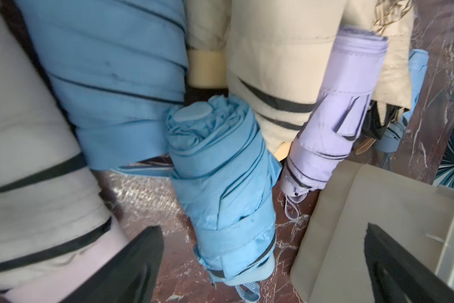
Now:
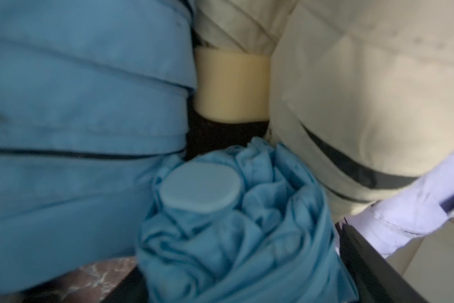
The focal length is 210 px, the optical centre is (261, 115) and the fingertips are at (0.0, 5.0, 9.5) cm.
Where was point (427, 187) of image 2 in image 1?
[321, 119]
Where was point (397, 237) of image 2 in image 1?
[321, 162]
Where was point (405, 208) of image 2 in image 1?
[315, 135]
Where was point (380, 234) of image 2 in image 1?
[311, 163]
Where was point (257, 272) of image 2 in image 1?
[222, 131]
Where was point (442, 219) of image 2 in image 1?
[337, 139]
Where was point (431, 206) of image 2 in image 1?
[327, 131]
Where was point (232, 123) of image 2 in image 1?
[208, 91]
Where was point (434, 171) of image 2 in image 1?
[321, 108]
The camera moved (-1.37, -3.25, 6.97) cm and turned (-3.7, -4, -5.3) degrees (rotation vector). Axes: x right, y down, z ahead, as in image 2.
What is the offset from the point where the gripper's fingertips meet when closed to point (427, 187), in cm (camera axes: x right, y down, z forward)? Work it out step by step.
Match in image 1: (321, 119)
Lens distortion: small
Corrected for the turn = (321, 119) rotated by (3.7, 4, 5.3) degrees = (337, 112)
Parallax in x = 337 - 427 = -90 px
Pixels from centre = 337 - 261 = 76 px
Depth = (focal length * move right - pixels from centre * move ahead) / parallax = (210 * (-1.37) - 76 * 6.97) / (-90) = (-287.7 - 529.72) / (-90) = -817.42 / (-90) = 9.1 cm
Right of the camera ≈ 7.2 cm
Down from the camera ≈ 2.9 cm
From the fingertips = (right, down, depth) - fingertips = (7.2, 2.9, 9.1) - (0.0, 5.0, 9.5) = (7.2, -2.1, -0.4) cm
Between the fingers? no
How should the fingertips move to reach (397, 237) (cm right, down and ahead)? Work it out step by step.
Match in image 1: (321, 162)
Lens distortion: small
Corrected for the turn = (321, 162) rotated by (3.7, 4, 5.3) degrees = (332, 155)
Parallax in y = 155 - 237 = -82 px
Pixels from centre = 155 - 115 = 40 px
Depth = (focal length * move down - pixels from centre * move ahead) / parallax = (210 * (-3.25) - 40 * 6.97) / (-82) = (-682.5 - 278.8) / (-82) = -961.3 / (-82) = 11.7 cm
Right of the camera ≈ 7.6 cm
Down from the camera ≈ 6.4 cm
From the fingertips = (right, down, depth) - fingertips = (7.6, 6.4, 11.7) - (0.0, 5.0, 9.5) = (7.6, 1.4, 2.2) cm
Between the fingers? no
